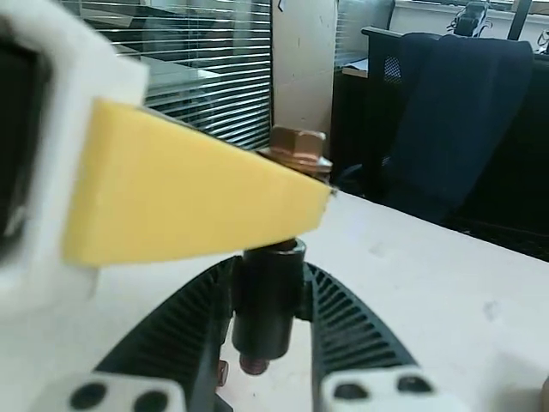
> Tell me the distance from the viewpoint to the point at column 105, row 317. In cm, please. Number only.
28.4
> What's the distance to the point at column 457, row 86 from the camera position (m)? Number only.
0.464
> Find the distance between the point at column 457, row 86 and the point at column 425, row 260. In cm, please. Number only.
21.8
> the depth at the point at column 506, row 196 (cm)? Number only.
61.1
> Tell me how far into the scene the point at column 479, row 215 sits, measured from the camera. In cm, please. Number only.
65.3
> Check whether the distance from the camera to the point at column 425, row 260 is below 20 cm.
no
